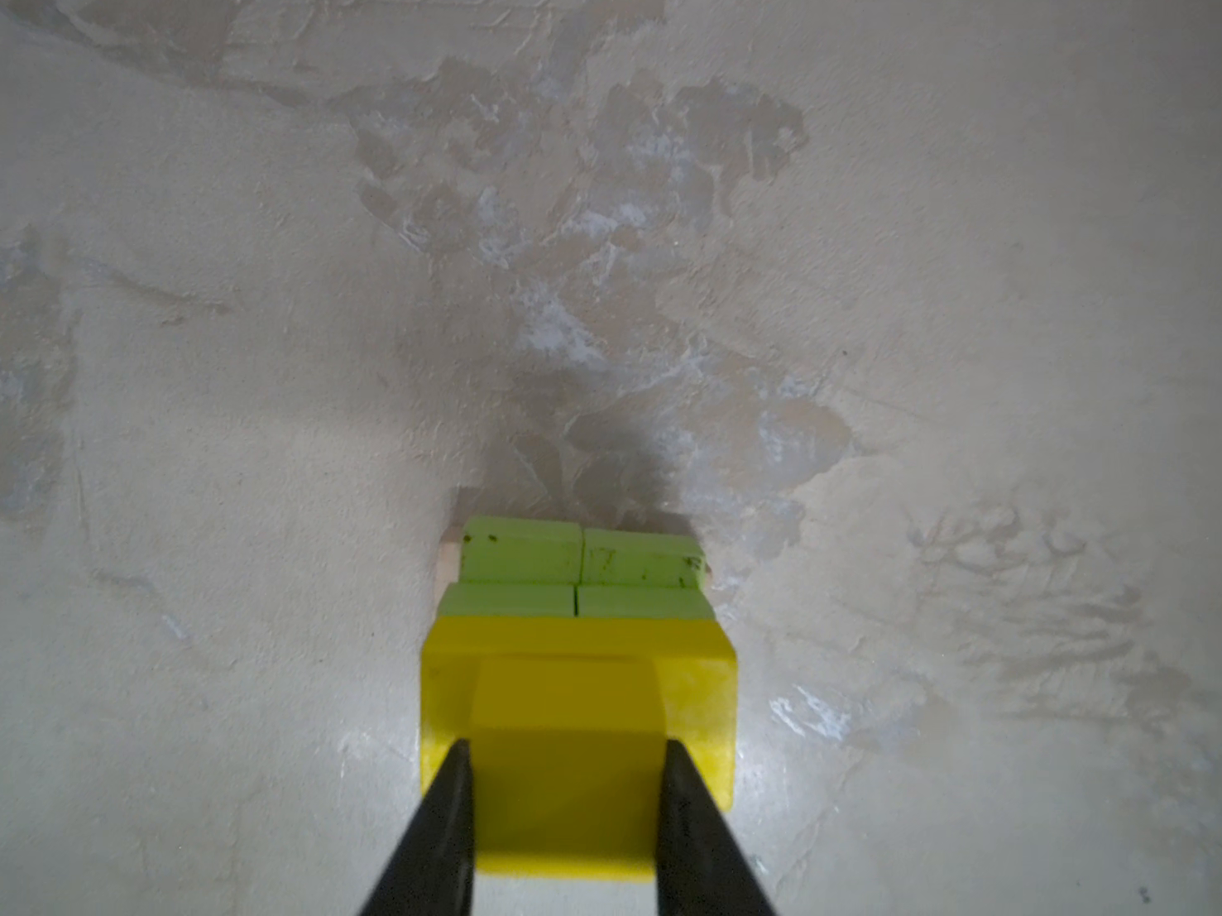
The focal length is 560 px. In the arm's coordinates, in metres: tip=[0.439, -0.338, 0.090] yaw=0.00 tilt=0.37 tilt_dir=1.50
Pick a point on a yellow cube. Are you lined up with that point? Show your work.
Yellow cube: at (566, 801)
Spot straight below the gripper: (563, 724)
Gap right in the image ≈ 0.000 m
Gap up in the image ≈ -0.007 m
Image right, in the arm's axes = (cos(yaw), sin(yaw)) = (cos(0.00), sin(0.00)) = (1.000, 0.000)
Image up, in the arm's axes = (-sin(yaw), cos(yaw)) = (0.000, 1.000)
Move = gap right × image right + gap up × image up = 0.000 × (1.000, 0.000) + (-0.007) × (0.000, 1.000) = (0.000, -0.007) m
New position = tip + move = (0.439, -0.338) + (0.000, -0.007) = (0.439, -0.345) m
Length of the move = √(0.000² + (-0.007)²) = 0.007 m
Lined up (within 0.02 m)? 0.007 < 0.02, so yes
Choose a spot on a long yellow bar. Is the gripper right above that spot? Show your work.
Long yellow bar: at (579, 642)
Spot straight below the gripper: (563, 724)
Gap right in the image ≈ 0.003 m
Gap up in the image ≈ 0.006 m
Image right, in the arm's axes = (cos(yaw), sin(yaw)) = (cos(0.00), sin(0.00)) = (1.000, 0.000)
Image up, in the arm's axes = (-sin(yaw), cos(yaw)) = (0.000, 1.000)
Move = gap right × image right + gap up × image up = 0.003 × (1.000, 0.000) + 0.006 × (0.000, 1.000) = (0.003, 0.006) m
New position = tip + move = (0.439, -0.338) + (0.003, 0.006) = (0.442, -0.332) m
Length of the move = √(0.003² + 0.006²) = 0.007 m
Lined up (within 0.02 m)? 0.007 < 0.02, so yes
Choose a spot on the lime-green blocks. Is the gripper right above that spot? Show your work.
Lime-green blocks: at (579, 577)
Spot straight below the gripper: (563, 724)
Gap right in the image ≈ 0.005 m
Gap up in the image ≈ 0.008 m
Image right, in the arm's axes = (cos(yaw), sin(yaw)) = (cos(0.00), sin(0.00)) = (1.000, 0.000)
Image up, in the arm's axes = (-sin(yaw), cos(yaw)) = (0.000, 1.000)
Move = gap right × image right + gap up × image up = 0.005 × (1.000, 0.000) + 0.008 × (0.000, 1.000) = (0.005, 0.008) m
New position = tip + move = (0.439, -0.338) + (0.005, 0.008) = (0.444, -0.330) m
Length of the move = √(0.005² + 0.008²) = 0.009 m
Lined up (within 0.02 m)? 0.009 < 0.02, so yes
